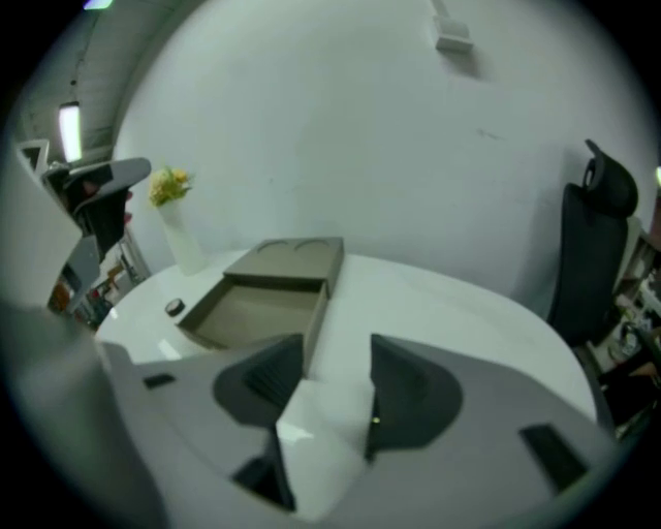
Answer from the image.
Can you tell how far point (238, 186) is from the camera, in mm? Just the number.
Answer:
452
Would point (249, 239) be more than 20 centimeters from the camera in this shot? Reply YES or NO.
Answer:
YES
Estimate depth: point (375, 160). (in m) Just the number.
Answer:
0.320
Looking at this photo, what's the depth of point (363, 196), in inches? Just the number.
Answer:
14.6
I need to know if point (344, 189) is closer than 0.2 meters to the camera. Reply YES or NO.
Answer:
NO
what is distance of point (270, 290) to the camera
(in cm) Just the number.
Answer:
30.3
